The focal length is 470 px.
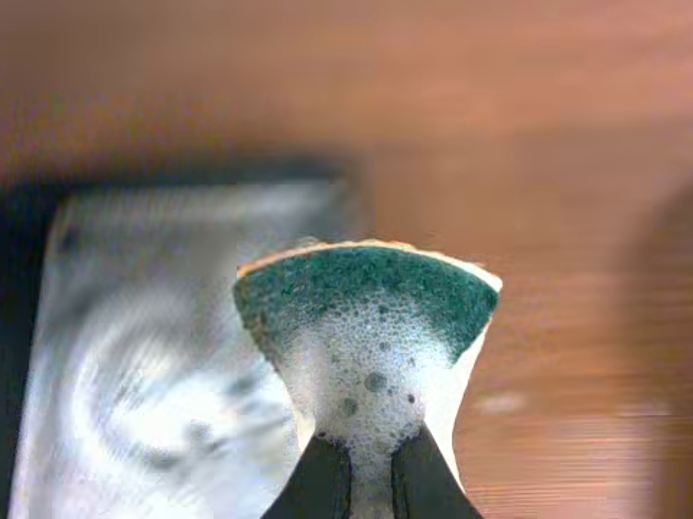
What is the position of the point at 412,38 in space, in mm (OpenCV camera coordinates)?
(39, -130, 272)

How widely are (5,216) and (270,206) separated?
138 millimetres

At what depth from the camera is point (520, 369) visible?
0.221 m

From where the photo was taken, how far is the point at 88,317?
262mm

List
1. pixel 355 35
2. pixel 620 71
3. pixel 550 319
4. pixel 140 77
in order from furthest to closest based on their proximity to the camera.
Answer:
pixel 140 77, pixel 355 35, pixel 620 71, pixel 550 319

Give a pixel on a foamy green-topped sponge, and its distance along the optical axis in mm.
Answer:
[368,325], 82 mm

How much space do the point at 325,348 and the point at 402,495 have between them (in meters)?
0.026

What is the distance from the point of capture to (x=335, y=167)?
10.31 inches

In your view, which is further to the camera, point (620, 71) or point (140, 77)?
point (140, 77)

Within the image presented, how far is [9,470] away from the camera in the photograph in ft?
0.815

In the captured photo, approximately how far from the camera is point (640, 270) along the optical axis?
0.221 metres

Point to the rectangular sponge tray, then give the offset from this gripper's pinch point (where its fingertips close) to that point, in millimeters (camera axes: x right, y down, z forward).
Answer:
(132, 362), offset (-117, 20, 157)

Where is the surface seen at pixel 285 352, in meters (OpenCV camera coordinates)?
(-0.010, 0.016, 0.082)

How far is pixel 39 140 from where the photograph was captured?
0.302 metres

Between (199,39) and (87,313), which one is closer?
(87,313)

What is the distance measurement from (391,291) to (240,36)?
10.40 inches

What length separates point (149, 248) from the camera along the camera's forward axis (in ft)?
0.867

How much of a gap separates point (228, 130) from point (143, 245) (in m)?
0.082

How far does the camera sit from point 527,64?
0.839 feet
